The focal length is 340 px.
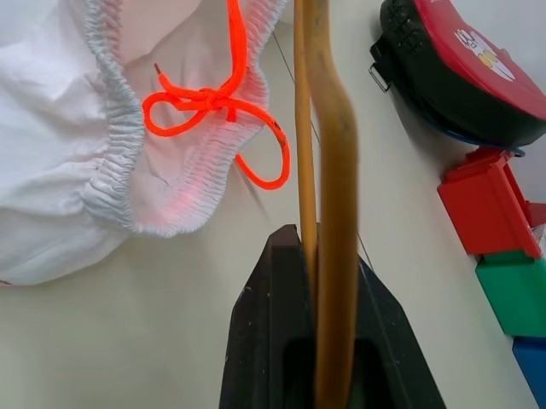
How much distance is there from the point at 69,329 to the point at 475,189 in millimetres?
411

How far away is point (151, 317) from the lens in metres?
0.17

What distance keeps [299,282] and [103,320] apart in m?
0.13

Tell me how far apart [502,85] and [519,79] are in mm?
77

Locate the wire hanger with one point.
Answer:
(328, 128)

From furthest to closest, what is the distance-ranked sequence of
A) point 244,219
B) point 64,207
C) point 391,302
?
1. point 244,219
2. point 64,207
3. point 391,302

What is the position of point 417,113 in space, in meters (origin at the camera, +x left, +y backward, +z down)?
(-0.193, -0.433, -0.119)

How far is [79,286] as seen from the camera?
0.15 m

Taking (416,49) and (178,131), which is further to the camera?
(416,49)

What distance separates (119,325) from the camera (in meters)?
0.16

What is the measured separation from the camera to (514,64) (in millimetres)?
427

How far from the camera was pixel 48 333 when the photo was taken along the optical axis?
0.465 feet

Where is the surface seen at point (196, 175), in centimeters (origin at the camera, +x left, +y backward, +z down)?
(3.1, -14.6, -1.3)

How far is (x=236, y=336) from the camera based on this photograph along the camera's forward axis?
0.06 m

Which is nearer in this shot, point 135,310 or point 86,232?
point 86,232

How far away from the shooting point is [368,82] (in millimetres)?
385

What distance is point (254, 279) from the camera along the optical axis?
69mm

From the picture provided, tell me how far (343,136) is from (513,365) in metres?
0.53
